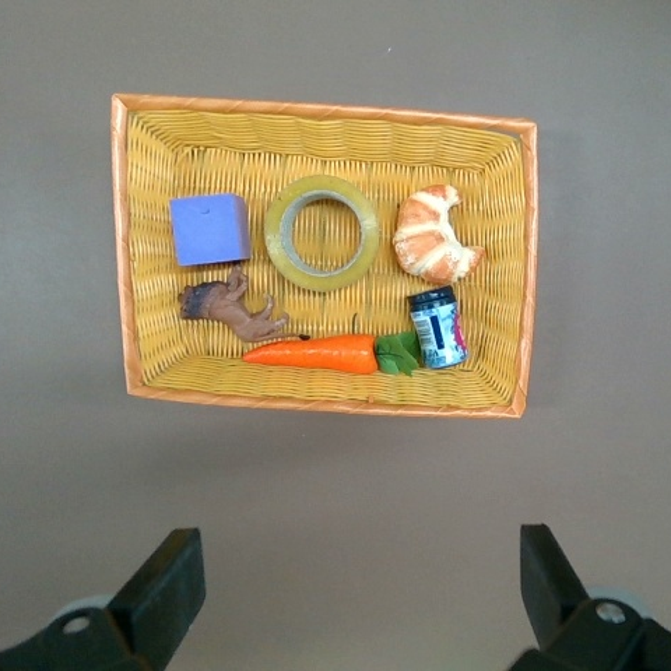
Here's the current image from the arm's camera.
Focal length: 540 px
### Along the approach vector, what's the offset from the TCP to the tape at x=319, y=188 in m?
0.374 metres

### Hey, is the purple cube within 0.61 metres of your fingertips right now? (yes/no)
Yes

### Does the end effector have to travel left to line up with the tape? (yes/no)
Yes

### How should the TCP move vertically in its camera image, up or down, to point straight at the tape?
Up

